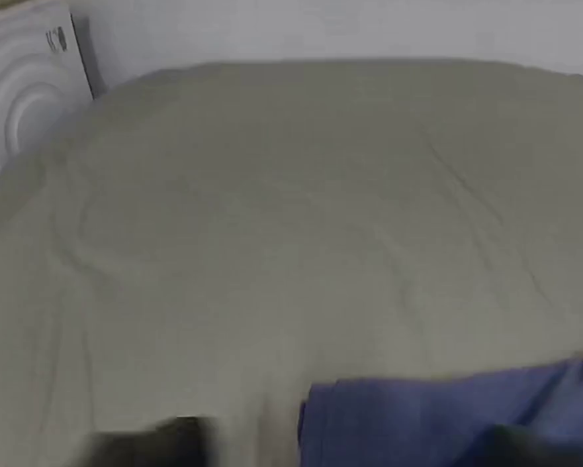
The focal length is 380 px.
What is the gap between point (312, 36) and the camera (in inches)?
38.96

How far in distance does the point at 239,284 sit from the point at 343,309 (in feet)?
0.289

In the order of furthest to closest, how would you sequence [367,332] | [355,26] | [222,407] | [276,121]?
[355,26]
[276,121]
[367,332]
[222,407]

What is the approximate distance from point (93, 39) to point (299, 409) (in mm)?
1348

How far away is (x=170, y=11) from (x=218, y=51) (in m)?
0.206

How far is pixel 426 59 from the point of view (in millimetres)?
885

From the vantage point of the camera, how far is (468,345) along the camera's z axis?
226 mm

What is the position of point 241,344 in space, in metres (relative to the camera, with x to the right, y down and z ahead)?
(-0.036, 0.078, 0.257)

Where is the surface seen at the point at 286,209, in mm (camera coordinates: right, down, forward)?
(-5, -24, 375)

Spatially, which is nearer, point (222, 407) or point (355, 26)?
point (222, 407)

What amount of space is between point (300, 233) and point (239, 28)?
91.6 centimetres

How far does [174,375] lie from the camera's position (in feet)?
0.800

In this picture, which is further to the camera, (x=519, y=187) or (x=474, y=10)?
(x=474, y=10)

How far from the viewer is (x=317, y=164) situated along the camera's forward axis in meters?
0.439

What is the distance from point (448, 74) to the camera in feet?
2.431

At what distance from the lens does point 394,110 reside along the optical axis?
22.19 inches

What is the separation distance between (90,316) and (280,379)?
18.3cm

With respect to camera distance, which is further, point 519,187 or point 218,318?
point 519,187

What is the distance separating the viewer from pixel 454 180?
0.381 metres

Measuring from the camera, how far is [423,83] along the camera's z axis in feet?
2.235

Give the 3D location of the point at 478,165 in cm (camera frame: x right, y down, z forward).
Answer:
(21.8, -8.4, 40.2)

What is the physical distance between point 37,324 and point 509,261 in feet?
1.400

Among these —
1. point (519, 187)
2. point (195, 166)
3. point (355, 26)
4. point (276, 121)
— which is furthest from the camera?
point (355, 26)
